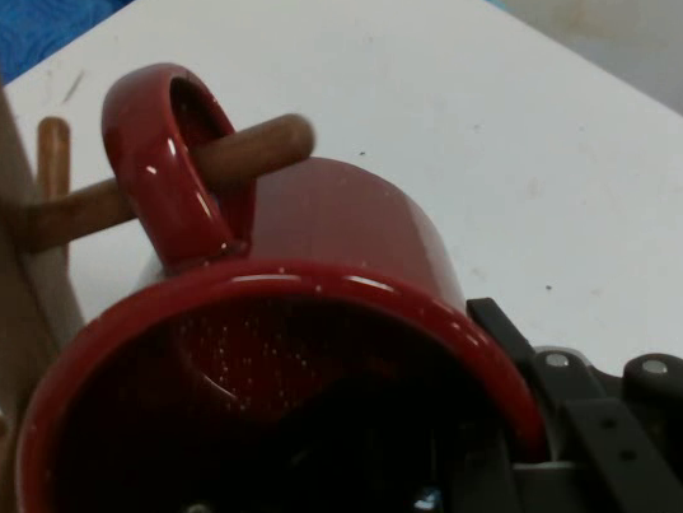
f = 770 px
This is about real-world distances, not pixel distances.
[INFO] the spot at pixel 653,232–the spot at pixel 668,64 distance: 603mm.
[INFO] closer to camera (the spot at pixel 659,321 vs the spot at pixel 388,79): The spot at pixel 659,321.
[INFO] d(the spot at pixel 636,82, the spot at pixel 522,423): 1049mm.
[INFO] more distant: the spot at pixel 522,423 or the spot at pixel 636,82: The spot at pixel 636,82.
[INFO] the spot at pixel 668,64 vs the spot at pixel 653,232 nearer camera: The spot at pixel 653,232.
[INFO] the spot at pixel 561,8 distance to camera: 1053mm.
